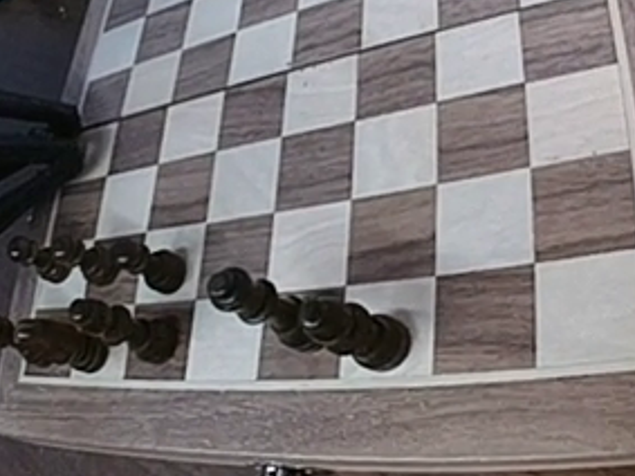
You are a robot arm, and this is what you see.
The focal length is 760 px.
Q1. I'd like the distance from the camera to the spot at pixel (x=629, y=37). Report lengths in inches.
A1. 8.5 inches.

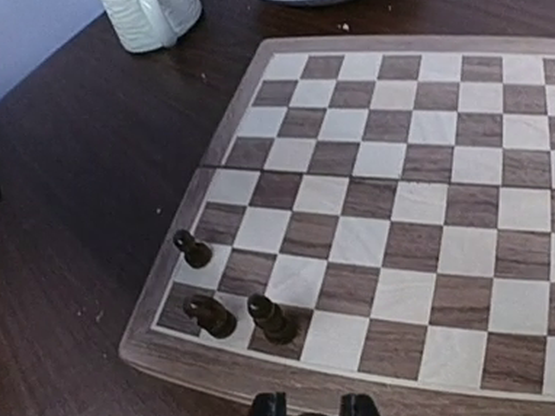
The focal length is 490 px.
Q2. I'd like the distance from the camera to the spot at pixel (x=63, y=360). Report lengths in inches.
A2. 12.6 inches.

